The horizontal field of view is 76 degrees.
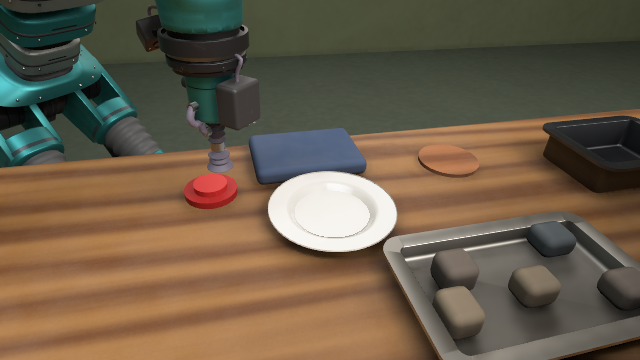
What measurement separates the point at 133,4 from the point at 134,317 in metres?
3.04

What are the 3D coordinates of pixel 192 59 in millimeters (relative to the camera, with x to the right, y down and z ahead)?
(-95, -90, 302)

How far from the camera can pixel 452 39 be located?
3.58 meters

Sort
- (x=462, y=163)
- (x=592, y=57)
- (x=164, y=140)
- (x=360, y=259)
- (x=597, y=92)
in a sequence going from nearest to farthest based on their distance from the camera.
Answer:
(x=360, y=259)
(x=462, y=163)
(x=164, y=140)
(x=597, y=92)
(x=592, y=57)

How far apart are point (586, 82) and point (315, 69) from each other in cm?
200.1

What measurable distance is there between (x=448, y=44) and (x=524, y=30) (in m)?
0.76

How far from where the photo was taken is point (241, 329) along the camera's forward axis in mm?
325

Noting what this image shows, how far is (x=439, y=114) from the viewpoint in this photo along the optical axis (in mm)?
2435

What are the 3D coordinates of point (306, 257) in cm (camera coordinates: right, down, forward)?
(-1.3, 7.5, 39.5)

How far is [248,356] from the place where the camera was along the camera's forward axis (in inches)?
12.05

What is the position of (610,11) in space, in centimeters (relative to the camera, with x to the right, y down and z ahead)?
(273.5, -158.6, 383.2)

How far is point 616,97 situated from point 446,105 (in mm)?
1244

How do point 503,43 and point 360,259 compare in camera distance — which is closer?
point 360,259

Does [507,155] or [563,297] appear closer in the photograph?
[563,297]

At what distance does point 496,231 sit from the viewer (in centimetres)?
40.6

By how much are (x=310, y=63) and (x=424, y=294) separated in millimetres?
2992

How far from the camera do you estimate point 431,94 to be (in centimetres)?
269.9

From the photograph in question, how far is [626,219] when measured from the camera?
46.2cm

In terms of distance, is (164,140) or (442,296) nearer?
(442,296)

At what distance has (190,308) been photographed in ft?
1.12

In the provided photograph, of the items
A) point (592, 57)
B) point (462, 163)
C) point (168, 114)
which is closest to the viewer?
point (462, 163)

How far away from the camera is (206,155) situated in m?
0.55

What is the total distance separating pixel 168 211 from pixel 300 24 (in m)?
3.01
